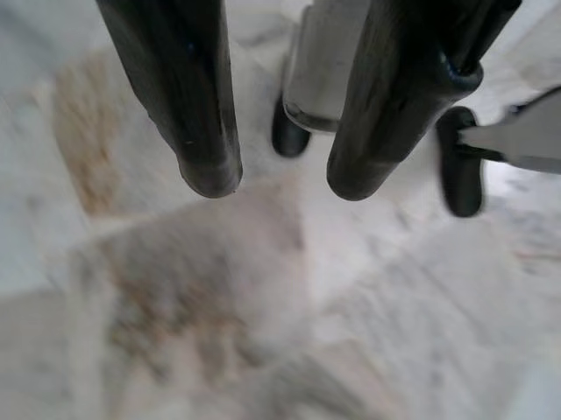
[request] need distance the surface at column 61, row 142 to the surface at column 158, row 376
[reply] approximately 44.9 centimeters
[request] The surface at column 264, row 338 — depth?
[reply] approximately 61.0 centimeters
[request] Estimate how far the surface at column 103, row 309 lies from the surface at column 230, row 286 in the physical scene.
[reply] approximately 22.8 centimeters
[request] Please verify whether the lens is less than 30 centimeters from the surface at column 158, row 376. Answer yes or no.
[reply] no
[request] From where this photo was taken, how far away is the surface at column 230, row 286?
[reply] approximately 61.0 centimeters
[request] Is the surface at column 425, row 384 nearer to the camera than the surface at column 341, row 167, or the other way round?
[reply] the surface at column 341, row 167
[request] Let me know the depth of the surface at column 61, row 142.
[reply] approximately 60.7 centimeters
